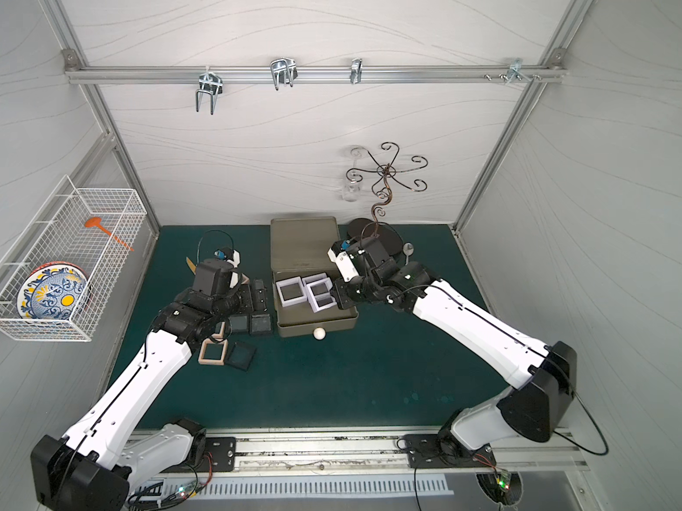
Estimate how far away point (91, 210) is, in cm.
81.8
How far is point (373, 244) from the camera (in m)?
0.593
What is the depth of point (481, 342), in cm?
46.7
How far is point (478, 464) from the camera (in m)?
0.733
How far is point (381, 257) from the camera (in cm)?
59.5
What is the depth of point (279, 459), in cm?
74.5
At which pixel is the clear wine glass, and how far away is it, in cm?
(355, 153), 97.4 cm
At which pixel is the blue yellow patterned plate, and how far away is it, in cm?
(51, 290), 63.4 cm
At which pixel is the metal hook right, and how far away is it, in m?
(515, 68), 0.780 m
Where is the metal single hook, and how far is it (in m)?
(356, 70), 0.803 m
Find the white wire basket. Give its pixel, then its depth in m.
(59, 278), 0.633 m
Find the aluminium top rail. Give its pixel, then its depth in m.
(355, 72), 0.800 m
